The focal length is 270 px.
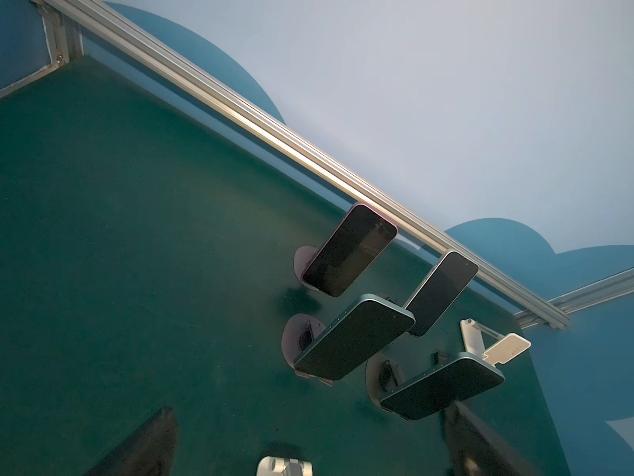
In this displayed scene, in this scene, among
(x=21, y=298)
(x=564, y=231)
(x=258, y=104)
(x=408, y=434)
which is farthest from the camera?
(x=564, y=231)

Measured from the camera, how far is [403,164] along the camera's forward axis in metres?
0.523

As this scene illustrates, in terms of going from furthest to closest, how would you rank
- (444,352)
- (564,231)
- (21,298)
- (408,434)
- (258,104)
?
(564,231) → (444,352) → (258,104) → (408,434) → (21,298)

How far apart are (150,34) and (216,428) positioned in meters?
0.515

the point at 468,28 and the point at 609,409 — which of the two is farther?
the point at 609,409

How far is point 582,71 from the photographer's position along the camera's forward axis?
0.402 m

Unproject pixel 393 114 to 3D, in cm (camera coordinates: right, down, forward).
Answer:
(12.8, -19.0, 46.9)

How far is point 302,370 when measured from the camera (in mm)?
317

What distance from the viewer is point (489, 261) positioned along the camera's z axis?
2.148 feet

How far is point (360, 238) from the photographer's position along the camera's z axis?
0.360 m

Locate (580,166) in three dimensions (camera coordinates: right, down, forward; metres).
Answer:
(0.457, -0.113, 0.486)

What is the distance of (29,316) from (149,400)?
0.134 metres

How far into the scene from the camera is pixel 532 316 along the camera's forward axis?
2.386 feet

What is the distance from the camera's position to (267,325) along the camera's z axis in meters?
0.357

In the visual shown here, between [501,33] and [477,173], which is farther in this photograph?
[477,173]

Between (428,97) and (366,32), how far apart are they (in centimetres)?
13.1

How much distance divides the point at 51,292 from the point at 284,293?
26.1 centimetres

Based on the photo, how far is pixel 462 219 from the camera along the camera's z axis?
587 mm

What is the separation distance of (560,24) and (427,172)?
0.753 ft

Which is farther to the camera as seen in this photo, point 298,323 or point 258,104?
point 258,104

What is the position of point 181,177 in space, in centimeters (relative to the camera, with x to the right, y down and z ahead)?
(-21.1, -8.5, 41.7)

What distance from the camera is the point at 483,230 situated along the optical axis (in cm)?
59.8

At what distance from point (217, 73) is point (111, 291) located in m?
0.353
